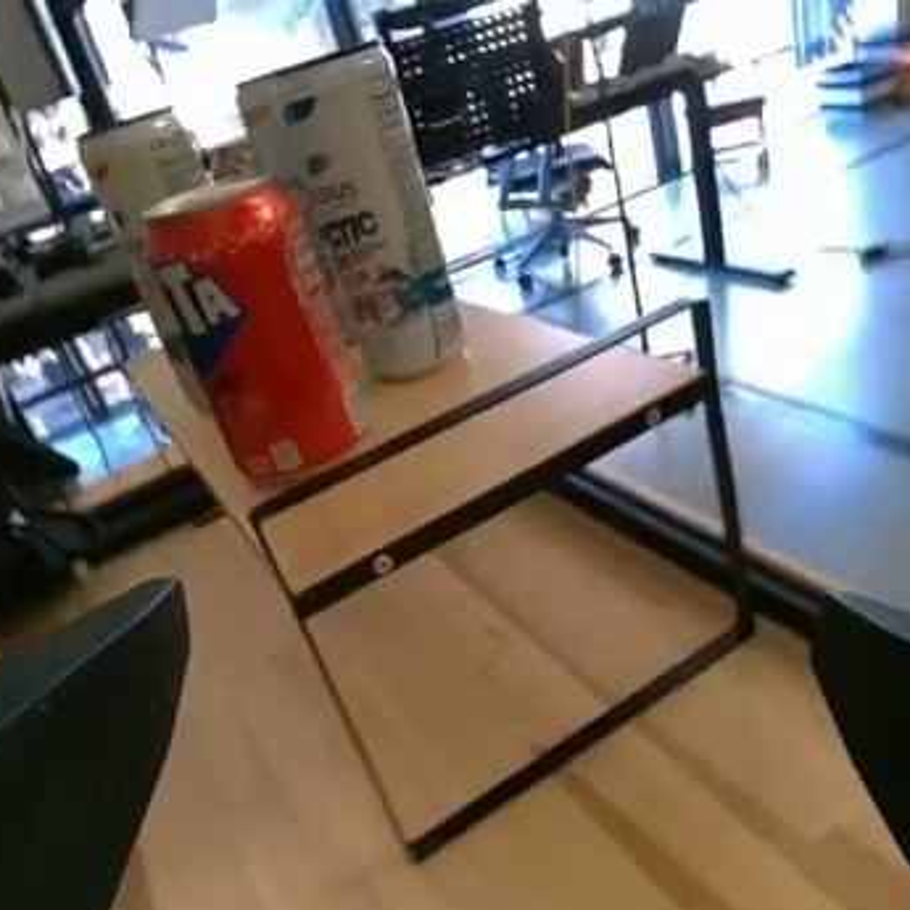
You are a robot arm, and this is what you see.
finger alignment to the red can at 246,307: 86 mm left and 0 mm up
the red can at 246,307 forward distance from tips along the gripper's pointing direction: 241 mm
